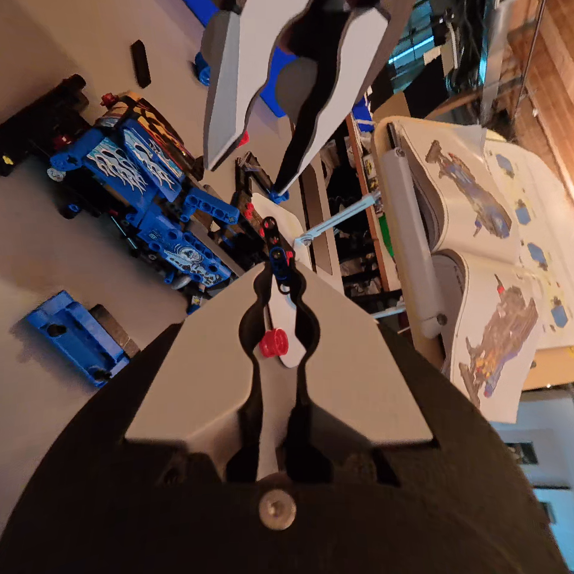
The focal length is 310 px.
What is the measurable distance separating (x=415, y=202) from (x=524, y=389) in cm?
23.0

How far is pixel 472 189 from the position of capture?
351 mm

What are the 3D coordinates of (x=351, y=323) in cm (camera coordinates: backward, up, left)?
(-9.5, -1.1, -1.9)

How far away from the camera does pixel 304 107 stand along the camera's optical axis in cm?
18.1

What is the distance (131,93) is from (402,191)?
0.268 metres

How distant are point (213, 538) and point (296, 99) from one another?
0.211 m

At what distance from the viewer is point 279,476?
29.8 cm

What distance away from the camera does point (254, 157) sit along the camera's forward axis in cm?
41.5

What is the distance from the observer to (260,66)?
142mm

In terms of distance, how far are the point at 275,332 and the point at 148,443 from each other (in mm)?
269

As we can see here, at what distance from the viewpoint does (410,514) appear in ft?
0.159

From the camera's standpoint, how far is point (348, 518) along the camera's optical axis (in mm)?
48

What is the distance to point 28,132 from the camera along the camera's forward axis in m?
0.155

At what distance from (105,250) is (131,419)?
0.164 m

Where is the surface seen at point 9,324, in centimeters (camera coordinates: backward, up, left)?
(-14.3, -1.8, 13.1)

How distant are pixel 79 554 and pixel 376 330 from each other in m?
0.078

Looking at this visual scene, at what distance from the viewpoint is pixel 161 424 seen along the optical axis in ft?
0.213

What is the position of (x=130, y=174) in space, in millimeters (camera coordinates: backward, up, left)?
(-158, 57, 80)
